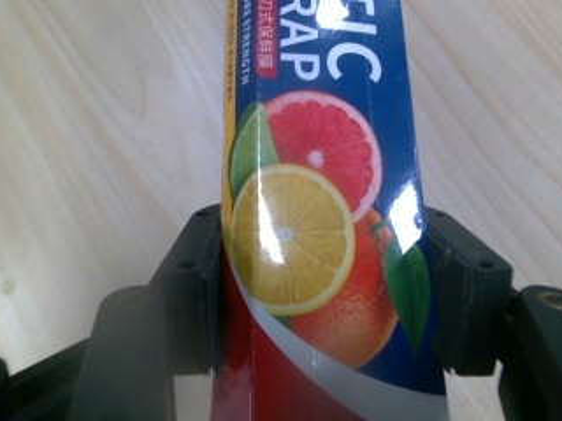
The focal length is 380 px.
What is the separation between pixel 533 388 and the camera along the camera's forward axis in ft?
0.197

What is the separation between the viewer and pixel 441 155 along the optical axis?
162 millimetres

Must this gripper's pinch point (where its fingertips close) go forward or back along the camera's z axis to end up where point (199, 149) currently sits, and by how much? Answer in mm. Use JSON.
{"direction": "forward", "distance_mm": 56}

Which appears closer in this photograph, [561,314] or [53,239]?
[561,314]

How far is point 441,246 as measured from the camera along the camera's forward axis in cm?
7.9

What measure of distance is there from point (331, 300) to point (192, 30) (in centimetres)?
15.7

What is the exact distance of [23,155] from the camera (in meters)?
0.173

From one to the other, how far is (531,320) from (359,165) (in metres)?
0.042

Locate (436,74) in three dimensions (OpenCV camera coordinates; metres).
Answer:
(0.069, -0.061, 0.169)

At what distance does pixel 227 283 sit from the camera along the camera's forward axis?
0.265 ft

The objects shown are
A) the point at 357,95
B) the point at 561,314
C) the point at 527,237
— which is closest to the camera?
the point at 561,314

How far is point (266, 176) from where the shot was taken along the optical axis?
0.079m

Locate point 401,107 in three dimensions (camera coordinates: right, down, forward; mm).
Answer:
(27, -23, 87)

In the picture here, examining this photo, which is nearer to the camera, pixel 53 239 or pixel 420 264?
pixel 420 264

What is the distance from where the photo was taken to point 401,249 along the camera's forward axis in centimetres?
8.0

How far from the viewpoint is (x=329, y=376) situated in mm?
72

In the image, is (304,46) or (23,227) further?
(23,227)

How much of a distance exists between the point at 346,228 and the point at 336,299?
14mm

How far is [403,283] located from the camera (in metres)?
0.078

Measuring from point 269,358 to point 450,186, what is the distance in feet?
0.393

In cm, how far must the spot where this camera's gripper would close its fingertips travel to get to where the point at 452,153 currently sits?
8.6

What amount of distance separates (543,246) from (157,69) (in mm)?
184

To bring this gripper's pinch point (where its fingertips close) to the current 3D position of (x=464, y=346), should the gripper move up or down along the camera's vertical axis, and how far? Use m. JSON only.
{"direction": "down", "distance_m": 0.020}

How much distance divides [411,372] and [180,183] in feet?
0.404

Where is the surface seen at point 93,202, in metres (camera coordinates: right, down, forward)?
(-0.082, -0.003, 0.167)

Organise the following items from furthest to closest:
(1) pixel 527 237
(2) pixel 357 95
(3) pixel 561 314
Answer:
1. (1) pixel 527 237
2. (2) pixel 357 95
3. (3) pixel 561 314

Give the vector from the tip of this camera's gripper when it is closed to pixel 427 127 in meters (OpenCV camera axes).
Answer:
(0.054, -0.043, 0.052)
